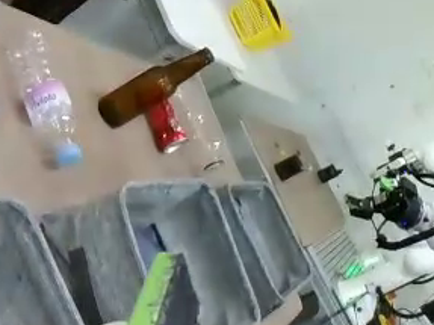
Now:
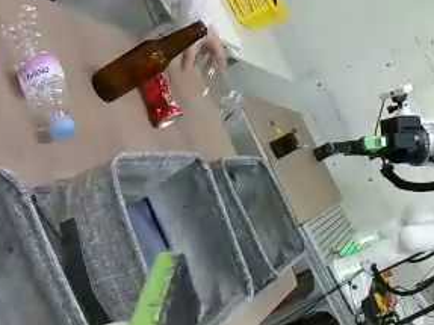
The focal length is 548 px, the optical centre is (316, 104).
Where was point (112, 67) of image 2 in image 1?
[118, 93]
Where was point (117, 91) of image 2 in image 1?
[123, 117]
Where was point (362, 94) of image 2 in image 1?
[366, 116]
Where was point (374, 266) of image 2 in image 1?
[378, 289]
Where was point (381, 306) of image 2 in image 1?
out of view
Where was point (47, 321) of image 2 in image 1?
out of view
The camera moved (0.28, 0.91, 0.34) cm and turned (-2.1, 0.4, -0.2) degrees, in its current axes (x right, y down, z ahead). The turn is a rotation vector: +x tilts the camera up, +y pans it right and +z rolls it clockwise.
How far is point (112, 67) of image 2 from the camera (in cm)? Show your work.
Match in image 1: (118, 93)
Lens distortion: too large to triangulate
Estimated depth ~ 78.9 cm
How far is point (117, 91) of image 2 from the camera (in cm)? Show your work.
Match in image 1: (123, 117)
Lens distortion: too large to triangulate
Estimated depth ~ 79.8 cm
